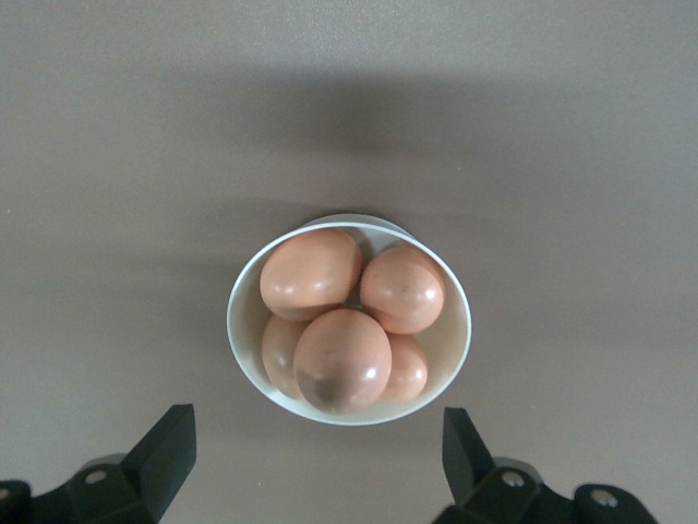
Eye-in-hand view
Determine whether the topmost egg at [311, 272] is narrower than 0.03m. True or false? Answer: false
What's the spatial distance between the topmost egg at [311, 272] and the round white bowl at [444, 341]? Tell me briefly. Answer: Roughly 0.081m.
